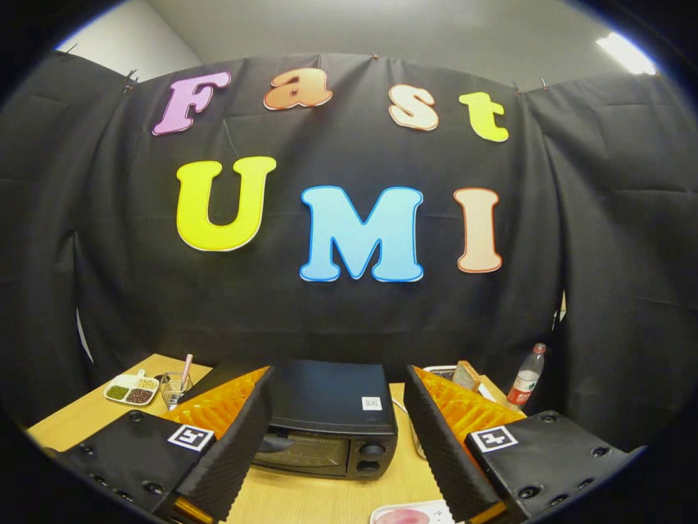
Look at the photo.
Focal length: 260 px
What's the extra depth of point (x=448, y=108) beyond point (x=160, y=166)? 9.7cm
depth from camera for point (x=553, y=161) 66.0cm
Depth to point (x=252, y=242), please. 68.7cm
What's the straight distance from point (x=448, y=108) over to point (x=510, y=229)? 53.6cm
For this image, determine the depth of point (x=510, y=229). 75.3cm
For this image, determine the depth of point (x=398, y=167). 72.4cm
